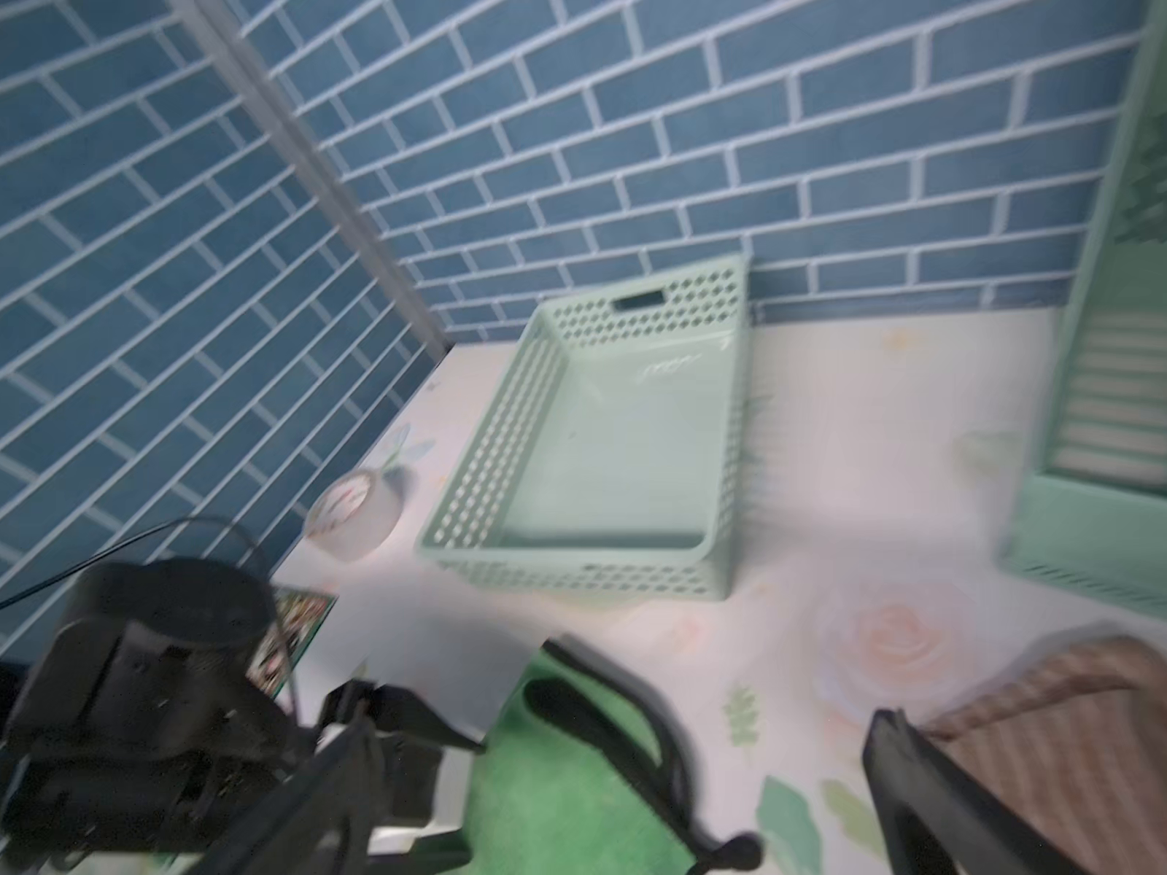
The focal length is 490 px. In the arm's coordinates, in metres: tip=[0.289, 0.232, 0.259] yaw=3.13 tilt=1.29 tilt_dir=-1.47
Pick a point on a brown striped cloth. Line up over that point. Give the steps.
Brown striped cloth: pixel (1131, 721)
Where the gripper would land: below the image
Offset right in the image ≈ 0.175 m
Offset up in the image ≈ 0.050 m
Image right, in the arm's axes = (cos(yaw), sin(yaw)) = (cos(3.13), sin(3.13)) = (-1.000, 0.012)
Image up, in the arm's axes = (-sin(yaw), cos(yaw)) = (-0.012, -1.000)
Move = offset right * image right + offset up * image up = 0.175 * (-1.000, 0.012) + 0.050 * (-0.012, -1.000) = (-0.176, -0.048) m
Target = tip + move = (0.289, 0.232) + (-0.176, -0.048) = (0.113, 0.184) m
Length of the move = sqrt((-0.176)^2 + (-0.048)^2) = 0.182 m
Lined up before the move (within 0.02 m)? 0.182 >= 0.02, so no
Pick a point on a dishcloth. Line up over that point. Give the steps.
Dishcloth: pixel (559, 795)
Where the gripper would land: below the image
Offset right in the image ≈ -0.132 m
Offset up in the image ≈ 0.053 m
Image right, in the arm's axes = (cos(yaw), sin(yaw)) = (cos(3.13), sin(3.13)) = (-1.000, 0.012)
Image up, in the arm's axes = (-sin(yaw), cos(yaw)) = (-0.012, -1.000)
Move = offset right * image right + offset up * image up = -0.132 * (-1.000, 0.012) + 0.053 * (-0.012, -1.000) = (0.131, -0.055) m
Target = tip + move = (0.289, 0.232) + (0.131, -0.055) = (0.420, 0.177) m
Length of the move = sqrt(0.131^2 + (-0.055)^2) = 0.142 m
Lined up before the move (within 0.02 m)? 0.142 >= 0.02, so no
